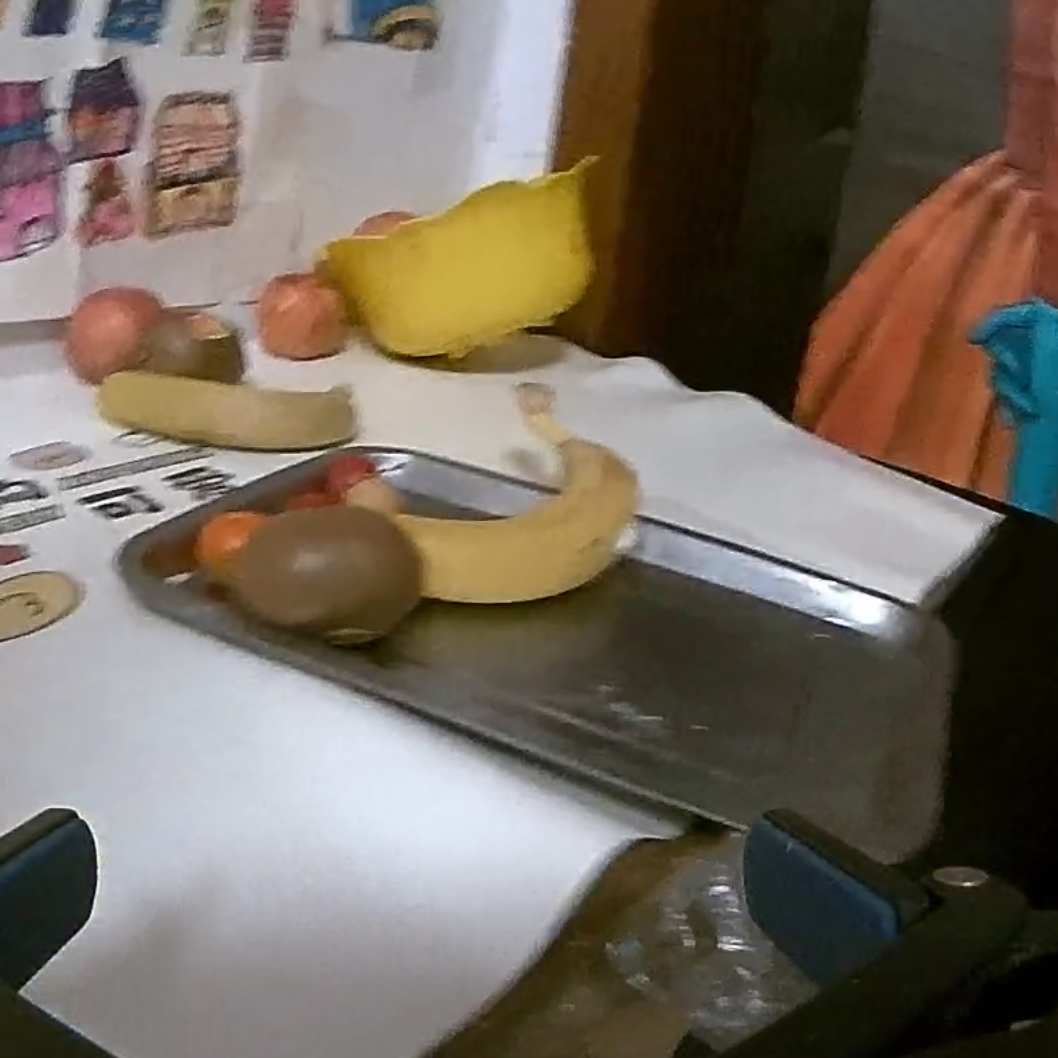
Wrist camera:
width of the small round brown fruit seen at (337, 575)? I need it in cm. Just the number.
6.2
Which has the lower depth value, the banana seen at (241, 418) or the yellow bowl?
banana
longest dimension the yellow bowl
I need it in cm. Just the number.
17.2
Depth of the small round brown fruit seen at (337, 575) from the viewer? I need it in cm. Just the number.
32.8
